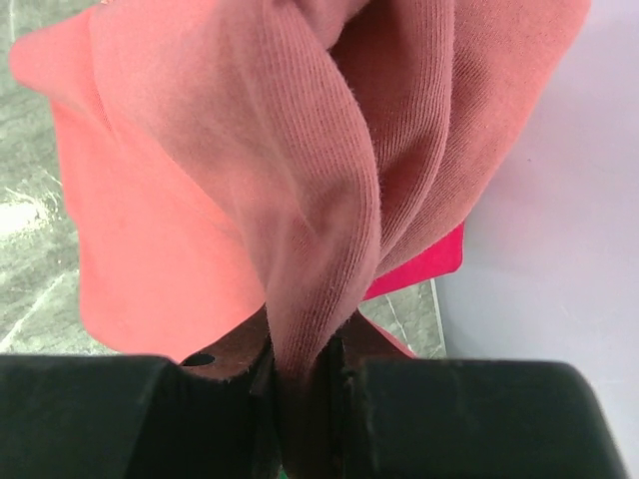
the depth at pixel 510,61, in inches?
4.3 inches

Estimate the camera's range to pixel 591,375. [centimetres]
29.9 centimetres

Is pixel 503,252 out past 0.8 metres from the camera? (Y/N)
N

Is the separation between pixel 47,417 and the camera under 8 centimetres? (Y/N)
Y

